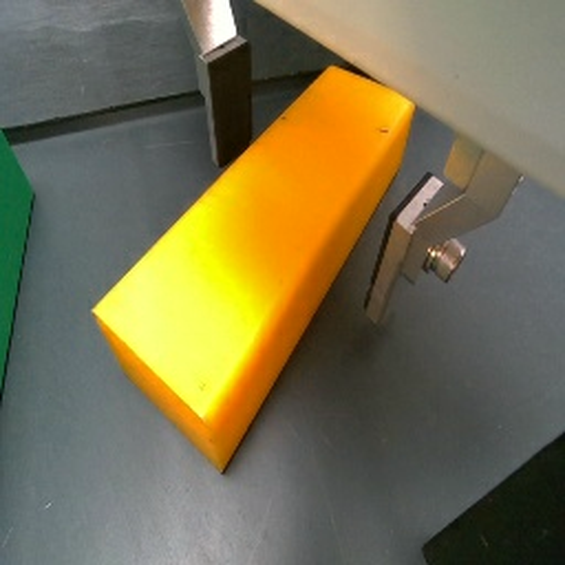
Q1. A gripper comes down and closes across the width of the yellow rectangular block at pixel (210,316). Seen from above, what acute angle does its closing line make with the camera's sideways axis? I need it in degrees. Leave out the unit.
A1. 34

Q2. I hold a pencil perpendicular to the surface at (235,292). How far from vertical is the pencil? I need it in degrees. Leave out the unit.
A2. 0

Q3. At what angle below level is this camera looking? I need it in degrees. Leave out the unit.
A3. 50

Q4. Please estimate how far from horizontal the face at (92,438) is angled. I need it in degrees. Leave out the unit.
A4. 0

